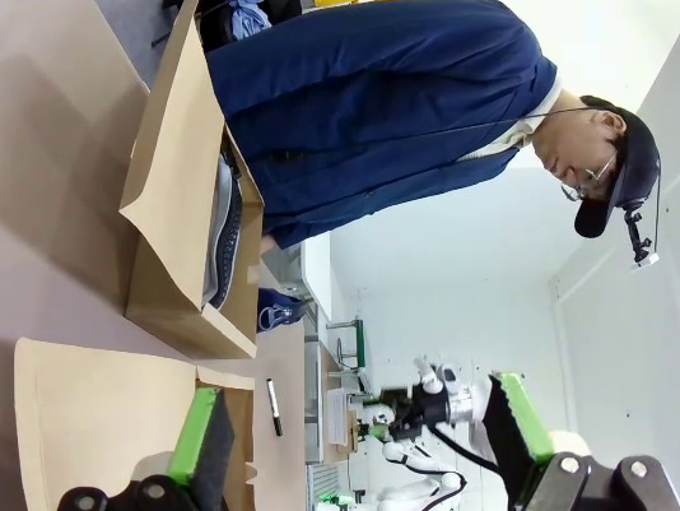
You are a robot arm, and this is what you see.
Compared to point (643,393), how much farther from the lens is point (429,249) (metres)? A rough figure will do. Reply in plain English. Answer: 1.2m more distance.
How far away does point (534,288) sit from the point where this was shot (metres)? A rough figure will do. Reply in plain English. Answer: I'd estimate 4.0m.
Point (595,107) closer than point (155,111)? Reply YES or NO. Answer: NO
From where this photo was taken, how far away is point (557,50) (metres)? A rough figure will do. Reply in plain English. Answer: I'd say 2.6m.
How far is it from point (474,510) over to point (429,249) (metres)? A rough figure will do. Reply in plain English. Answer: That's roughly 2.1m.
What's the distance between point (155,111) and point (557,50) (metres)? A rough figure will do. Reply in plain English. Answer: My estimate is 3.0m.
Compute the norm of the vector from point (643,393) to point (595,107). Measure in metres. A rough figure will do. Reply in plain English. Answer: It comes to 2.7m.
